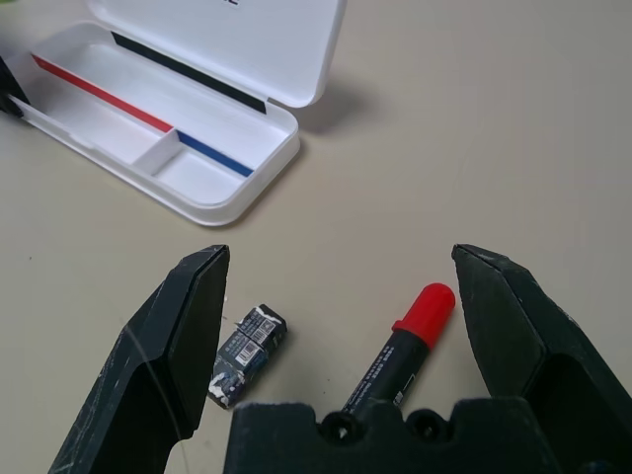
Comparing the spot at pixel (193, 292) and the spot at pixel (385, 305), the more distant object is the spot at pixel (385, 305).
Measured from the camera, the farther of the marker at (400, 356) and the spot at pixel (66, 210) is the spot at pixel (66, 210).
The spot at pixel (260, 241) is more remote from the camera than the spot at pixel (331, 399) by 4.1 centimetres.
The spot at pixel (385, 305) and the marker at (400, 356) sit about 2.7 centimetres from each other.
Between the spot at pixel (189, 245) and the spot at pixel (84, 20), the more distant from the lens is the spot at pixel (84, 20).
